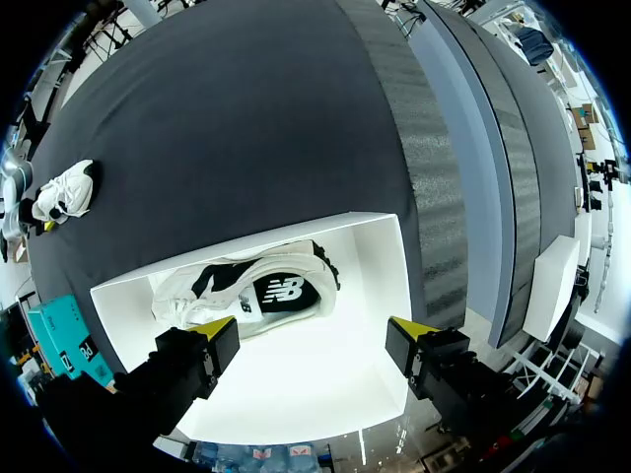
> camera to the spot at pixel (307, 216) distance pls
It's roughly 30.0 cm from the lens.
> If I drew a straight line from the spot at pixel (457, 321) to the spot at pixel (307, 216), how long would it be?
That's roughly 41.3 cm.
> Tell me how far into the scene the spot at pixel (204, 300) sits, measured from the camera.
Around 21.1 cm.
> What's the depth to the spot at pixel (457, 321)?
Close to 36.9 cm.
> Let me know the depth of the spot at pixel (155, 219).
I'd say 27.3 cm.
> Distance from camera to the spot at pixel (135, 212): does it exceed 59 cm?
No.
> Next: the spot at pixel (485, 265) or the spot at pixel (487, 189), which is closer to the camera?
The spot at pixel (487, 189) is in front.
